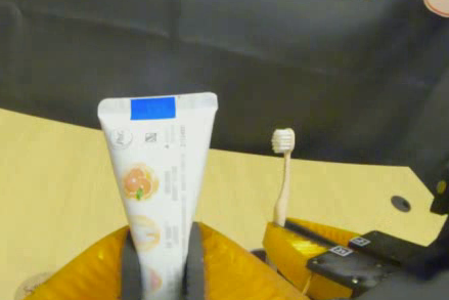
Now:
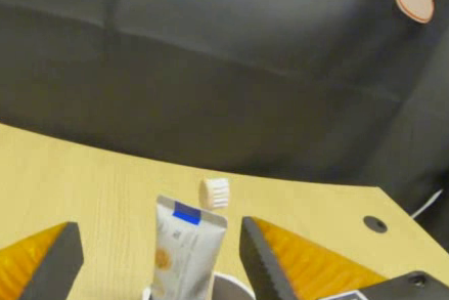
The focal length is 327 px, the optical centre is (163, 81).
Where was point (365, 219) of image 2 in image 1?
[392, 199]
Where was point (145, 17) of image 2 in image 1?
[205, 28]
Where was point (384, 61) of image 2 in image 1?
[413, 57]
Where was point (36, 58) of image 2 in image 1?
[110, 67]
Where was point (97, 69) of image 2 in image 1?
[165, 74]
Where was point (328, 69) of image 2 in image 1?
[364, 65]
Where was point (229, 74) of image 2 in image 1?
[279, 74]
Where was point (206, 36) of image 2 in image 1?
[258, 42]
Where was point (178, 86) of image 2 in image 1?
[236, 86]
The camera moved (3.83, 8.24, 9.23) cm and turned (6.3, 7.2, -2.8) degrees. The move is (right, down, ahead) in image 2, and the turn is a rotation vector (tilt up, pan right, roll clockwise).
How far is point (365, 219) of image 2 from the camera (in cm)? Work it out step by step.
Match in image 1: (392, 199)
Lens distortion: too large to triangulate
Depth ≈ 50.1 cm
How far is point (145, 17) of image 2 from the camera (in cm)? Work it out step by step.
Match in image 1: (205, 28)
Lens distortion: too large to triangulate
Depth ≈ 57.0 cm
